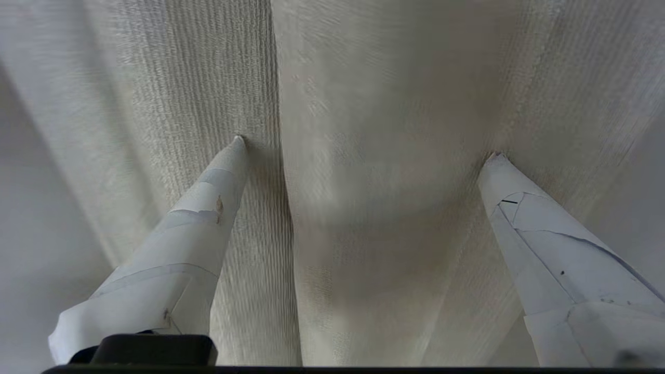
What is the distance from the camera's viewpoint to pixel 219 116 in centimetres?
18.1

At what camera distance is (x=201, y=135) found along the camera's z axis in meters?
0.186

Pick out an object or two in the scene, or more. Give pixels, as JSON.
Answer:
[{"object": "opaque drape", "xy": [384, 104]}]
